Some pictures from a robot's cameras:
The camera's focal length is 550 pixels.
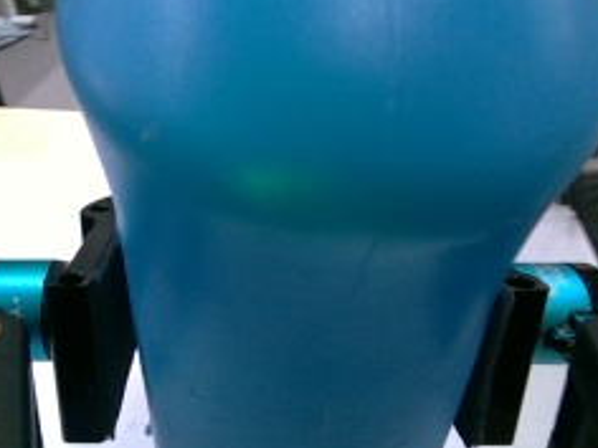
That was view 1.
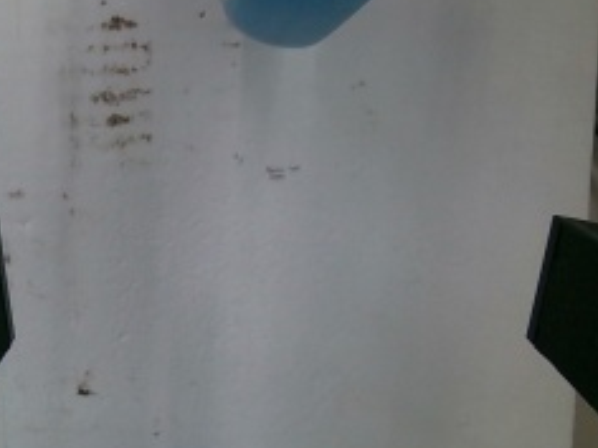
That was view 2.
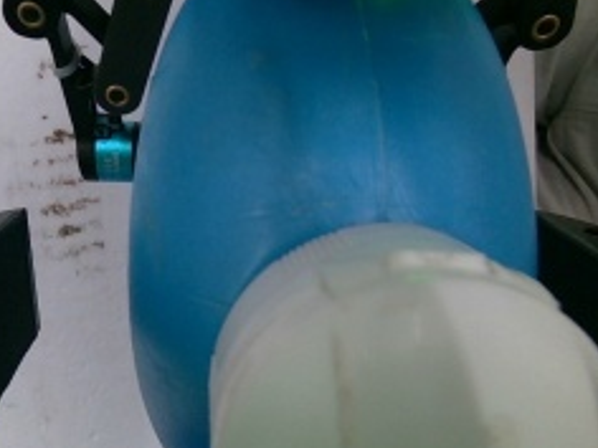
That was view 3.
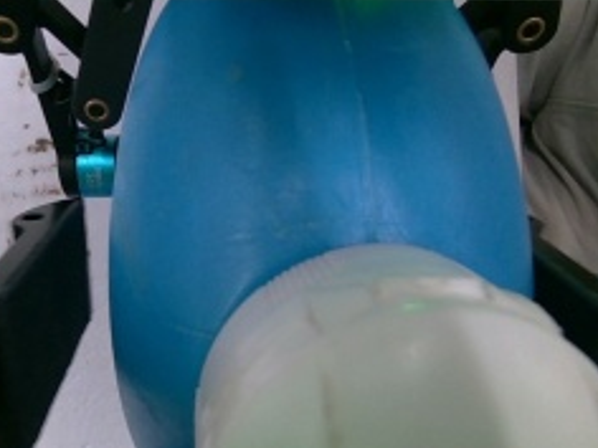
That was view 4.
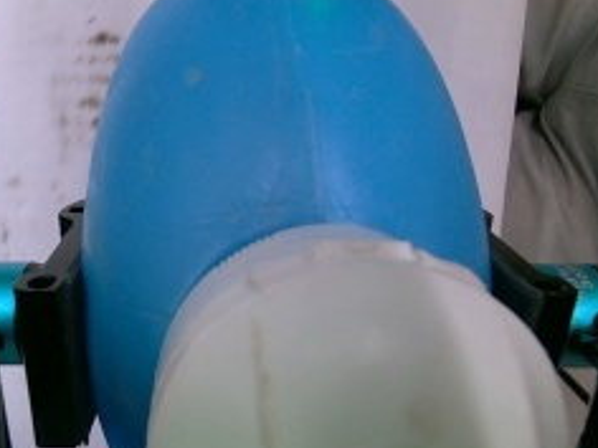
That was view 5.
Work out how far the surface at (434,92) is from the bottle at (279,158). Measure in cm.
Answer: 3.2
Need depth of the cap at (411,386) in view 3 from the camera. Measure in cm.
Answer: 5.0
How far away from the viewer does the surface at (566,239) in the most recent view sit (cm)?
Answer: 48.3
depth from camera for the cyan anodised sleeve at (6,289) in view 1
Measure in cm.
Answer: 7.8
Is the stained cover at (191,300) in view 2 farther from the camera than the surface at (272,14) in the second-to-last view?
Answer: yep
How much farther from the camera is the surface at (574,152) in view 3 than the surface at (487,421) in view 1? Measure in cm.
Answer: 37.9
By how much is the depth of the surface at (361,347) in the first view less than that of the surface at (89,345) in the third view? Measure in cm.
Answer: 20.0
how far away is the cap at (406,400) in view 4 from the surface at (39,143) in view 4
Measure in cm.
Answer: 24.1
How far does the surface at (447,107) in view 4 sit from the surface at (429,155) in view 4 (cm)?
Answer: 0.8
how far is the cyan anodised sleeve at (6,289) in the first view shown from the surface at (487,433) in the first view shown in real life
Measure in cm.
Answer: 7.7
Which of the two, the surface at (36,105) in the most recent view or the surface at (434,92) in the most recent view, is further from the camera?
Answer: surface at (36,105) in the most recent view
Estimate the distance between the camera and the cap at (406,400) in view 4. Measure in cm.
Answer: 5.1
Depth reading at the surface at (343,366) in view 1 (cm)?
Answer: 6.5
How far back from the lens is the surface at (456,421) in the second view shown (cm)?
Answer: 30.2
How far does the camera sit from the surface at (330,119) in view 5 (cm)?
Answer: 7.7
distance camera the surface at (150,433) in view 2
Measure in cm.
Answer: 27.1
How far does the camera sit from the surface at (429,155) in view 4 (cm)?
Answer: 7.5
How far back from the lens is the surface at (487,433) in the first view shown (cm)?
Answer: 9.0
